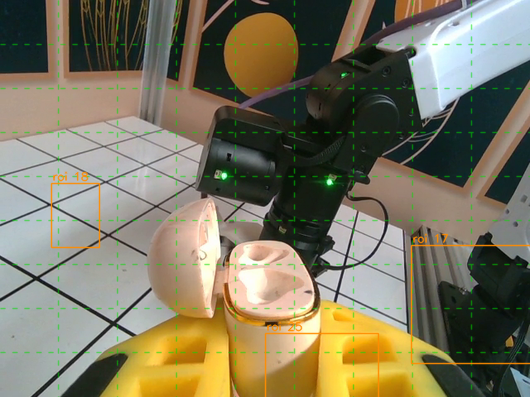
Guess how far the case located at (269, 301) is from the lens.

0.073 m

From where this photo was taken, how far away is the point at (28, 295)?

0.319 m

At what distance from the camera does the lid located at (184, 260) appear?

0.065 m

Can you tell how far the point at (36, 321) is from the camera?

0.299 m

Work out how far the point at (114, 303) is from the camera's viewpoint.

0.340 m

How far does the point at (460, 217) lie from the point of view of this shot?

0.699 m

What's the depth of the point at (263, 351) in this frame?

0.066 m

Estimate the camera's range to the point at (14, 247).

0.366 m

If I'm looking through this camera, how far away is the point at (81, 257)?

0.380 m

